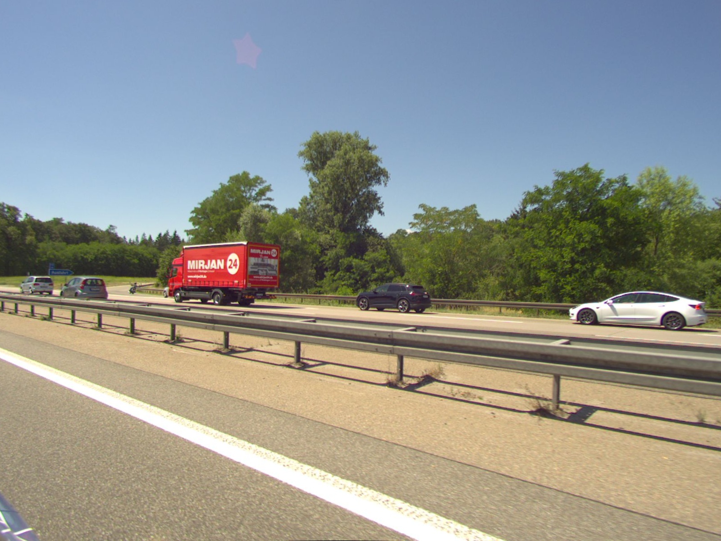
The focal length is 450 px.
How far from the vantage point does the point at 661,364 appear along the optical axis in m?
3.99

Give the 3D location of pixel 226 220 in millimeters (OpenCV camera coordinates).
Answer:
(-19051, -6927, 62882)

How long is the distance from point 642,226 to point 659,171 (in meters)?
3.72

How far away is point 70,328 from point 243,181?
182 feet

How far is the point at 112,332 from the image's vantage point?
11.7m

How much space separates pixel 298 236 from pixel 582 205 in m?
28.5

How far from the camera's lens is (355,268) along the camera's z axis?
7913 centimetres

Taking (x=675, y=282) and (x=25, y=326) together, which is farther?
(x=675, y=282)

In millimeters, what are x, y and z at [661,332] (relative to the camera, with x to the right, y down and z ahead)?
(10743, 2152, 16547)

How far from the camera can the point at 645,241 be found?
25917 mm

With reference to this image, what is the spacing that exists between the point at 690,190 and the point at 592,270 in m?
6.56

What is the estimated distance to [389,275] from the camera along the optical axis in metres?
75.9

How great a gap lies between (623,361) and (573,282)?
23665mm

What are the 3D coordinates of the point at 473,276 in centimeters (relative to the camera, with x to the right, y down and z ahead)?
(808, 42, 3256)

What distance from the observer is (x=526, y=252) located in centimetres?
2845

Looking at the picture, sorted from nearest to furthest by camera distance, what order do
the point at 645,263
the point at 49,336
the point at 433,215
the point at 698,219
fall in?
the point at 49,336 → the point at 698,219 → the point at 645,263 → the point at 433,215

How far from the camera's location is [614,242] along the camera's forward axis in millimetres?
26879

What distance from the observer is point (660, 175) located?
1025 inches

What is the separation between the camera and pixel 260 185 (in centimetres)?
6719

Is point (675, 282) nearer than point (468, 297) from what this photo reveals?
Yes

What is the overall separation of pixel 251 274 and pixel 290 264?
7.37 feet

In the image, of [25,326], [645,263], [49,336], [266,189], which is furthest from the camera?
[266,189]
